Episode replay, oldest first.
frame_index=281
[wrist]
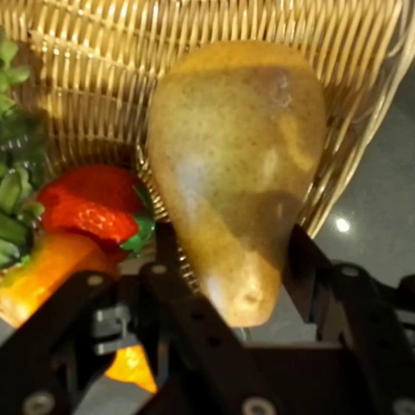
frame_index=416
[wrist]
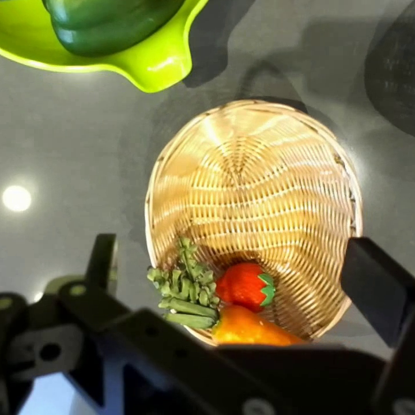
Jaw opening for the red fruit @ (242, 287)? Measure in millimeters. 47 mm
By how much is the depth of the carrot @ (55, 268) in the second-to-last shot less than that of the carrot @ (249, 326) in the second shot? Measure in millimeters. 196 mm
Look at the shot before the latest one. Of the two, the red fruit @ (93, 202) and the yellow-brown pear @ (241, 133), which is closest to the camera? the yellow-brown pear
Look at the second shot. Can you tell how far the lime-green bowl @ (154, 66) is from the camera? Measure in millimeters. 250 mm
